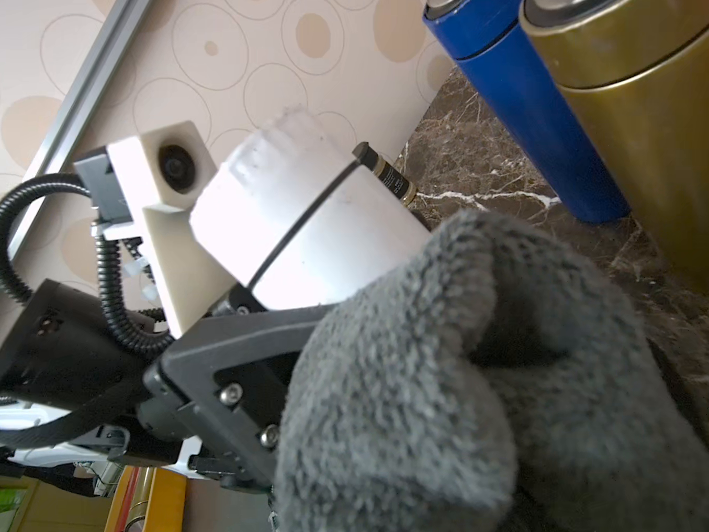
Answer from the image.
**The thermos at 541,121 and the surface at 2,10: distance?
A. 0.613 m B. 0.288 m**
A. 0.613 m

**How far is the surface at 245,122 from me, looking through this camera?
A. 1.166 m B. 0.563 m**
B. 0.563 m

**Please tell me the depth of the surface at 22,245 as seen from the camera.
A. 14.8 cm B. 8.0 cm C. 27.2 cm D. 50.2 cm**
D. 50.2 cm

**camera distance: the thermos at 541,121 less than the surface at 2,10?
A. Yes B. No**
A. Yes

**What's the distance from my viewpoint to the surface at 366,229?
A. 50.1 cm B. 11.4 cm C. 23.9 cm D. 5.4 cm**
B. 11.4 cm

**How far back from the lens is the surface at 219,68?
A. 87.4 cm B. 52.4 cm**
B. 52.4 cm

